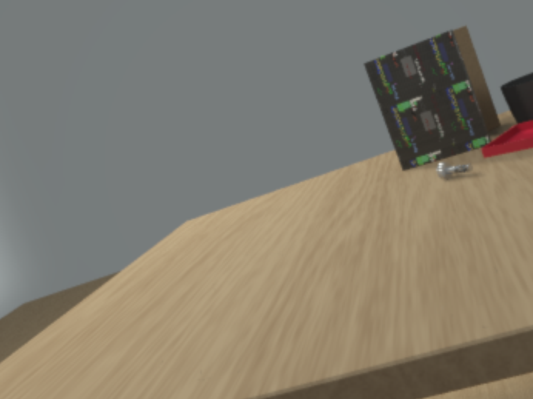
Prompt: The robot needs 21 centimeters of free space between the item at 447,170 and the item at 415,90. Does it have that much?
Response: No.

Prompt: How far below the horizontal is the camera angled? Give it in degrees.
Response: 8 degrees.

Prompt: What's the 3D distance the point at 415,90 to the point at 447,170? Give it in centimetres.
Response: 20 centimeters.

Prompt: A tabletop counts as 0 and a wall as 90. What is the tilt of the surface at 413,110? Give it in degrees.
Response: 90 degrees.

